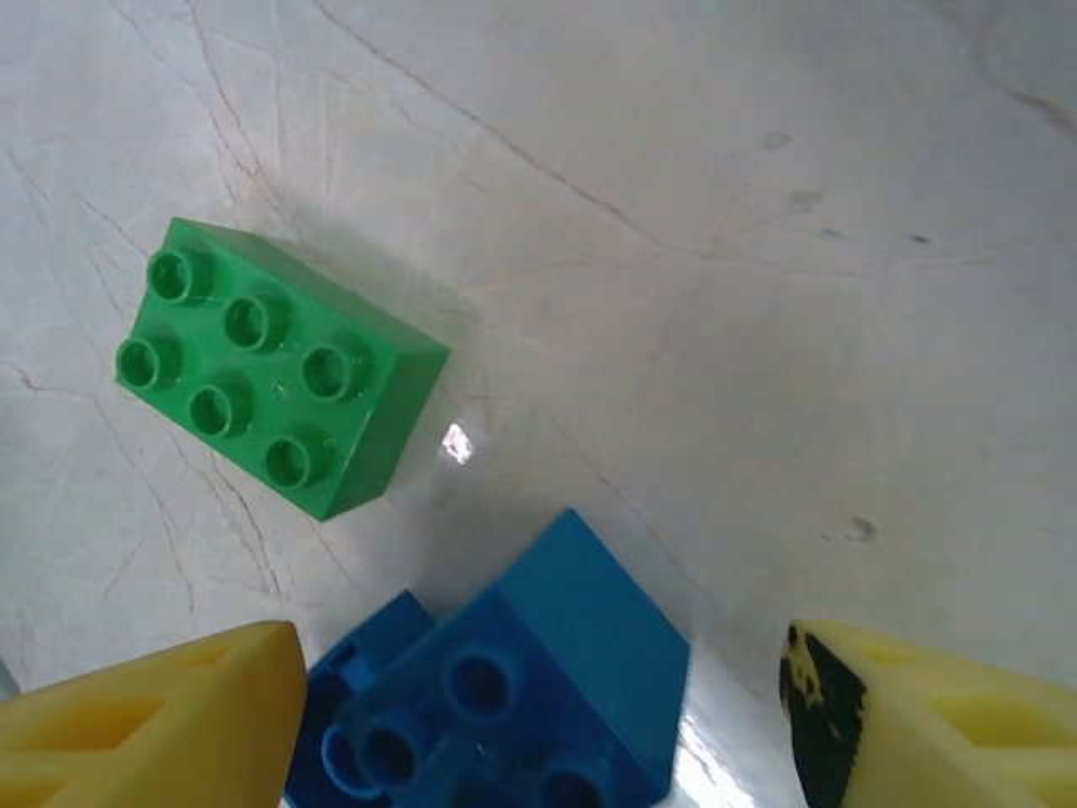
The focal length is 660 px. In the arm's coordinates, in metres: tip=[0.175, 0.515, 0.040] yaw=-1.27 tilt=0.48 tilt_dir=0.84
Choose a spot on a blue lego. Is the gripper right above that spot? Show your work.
Blue lego: at (541, 697)
Going straight down, the gripper lands at: (541, 655)
Gap right in the picture ≈ 0.003 m
Gap up in the picture ≈ -0.001 m
Picture right, in the arm's axes = (cos(yaw), sin(yaw)) = (cos(-1.27), sin(-1.27)) = (0.296, -0.955)
Picture up, in the arm's axes = (-sin(yaw), cos(yaw)) = (0.955, 0.296)
Move = gap right · picture right + gap up · picture up = 0.003 · (0.296, -0.955) + (-0.001) · (0.955, 0.296) = (0.000, -0.003) m
Goal = tip + move = (0.175, 0.515) + (0.000, -0.003) = (0.175, 0.512) m
Length of the move = √(0.000² + (-0.003)²) = 0.003 m
Lined up (within 0.02 m)? 0.003 < 0.02, so yes
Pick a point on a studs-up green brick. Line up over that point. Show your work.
Studs-up green brick: at (263, 357)
Going straight down, the gripper lands at: (541, 655)
Gap right in the picture ≈ -0.047 m
Gap up in the picture ≈ 0.043 m
Picture right, in the arm's axes = (cos(yaw), sin(yaw)) = (cos(-1.27), sin(-1.27)) = (0.296, -0.955)
Picture up, in the arm's axes = (-sin(yaw), cos(yaw)) = (0.955, 0.296)
Move = gap right · picture right + gap up · picture up = -0.047 · (0.296, -0.955) + 0.043 · (0.955, 0.296) = (0.027, 0.058) m
Goal = tip + move = (0.175, 0.515) + (0.027, 0.058) = (0.202, 0.573) m
Length of the move = √(0.027² + 0.058²) = 0.064 m
Already lined up (within 0.02 m)? 0.064 ≥ 0.02, so no
